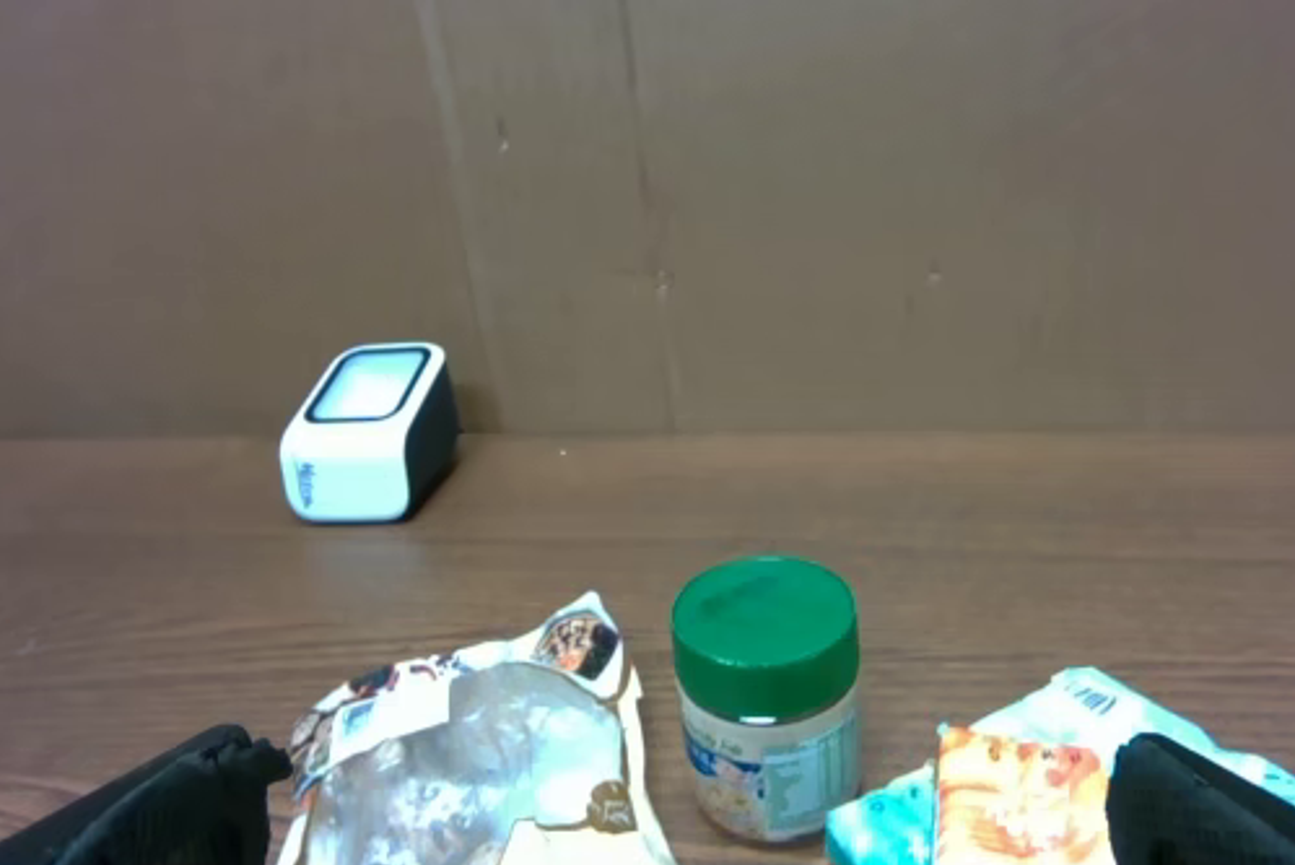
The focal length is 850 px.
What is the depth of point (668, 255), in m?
0.602
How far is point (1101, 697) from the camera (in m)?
0.330
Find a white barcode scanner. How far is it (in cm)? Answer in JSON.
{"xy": [367, 445], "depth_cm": 54.3}
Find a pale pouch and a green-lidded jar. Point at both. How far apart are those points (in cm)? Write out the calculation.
Pale pouch: at (476, 822), depth ≈ 29.1 cm
Green-lidded jar: at (764, 635), depth ≈ 28.4 cm
Offset in the image plane ≈ 12.0 cm
Depth offset = 29.1 - 28.4 = 0.7 cm
Straight-line distance = sqrt(offset in the image plane^2 + depth offset^2) = sqrt(12.0^2 + 0.7^2) = 12.0 cm
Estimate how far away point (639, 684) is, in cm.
39.6
